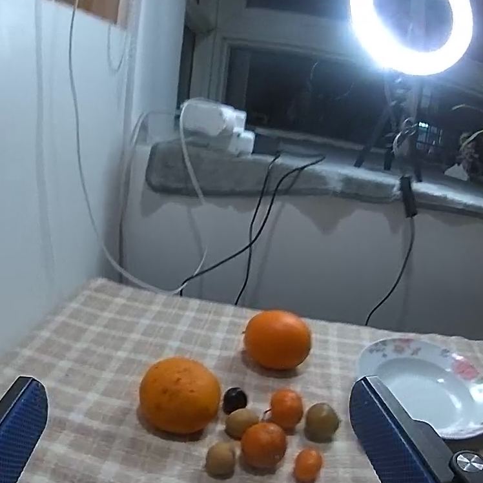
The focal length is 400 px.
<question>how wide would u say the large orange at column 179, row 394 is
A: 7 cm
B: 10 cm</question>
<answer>A</answer>
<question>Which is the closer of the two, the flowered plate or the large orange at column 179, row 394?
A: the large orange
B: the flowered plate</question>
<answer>A</answer>
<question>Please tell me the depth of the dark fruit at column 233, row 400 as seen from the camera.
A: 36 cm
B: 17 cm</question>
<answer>A</answer>
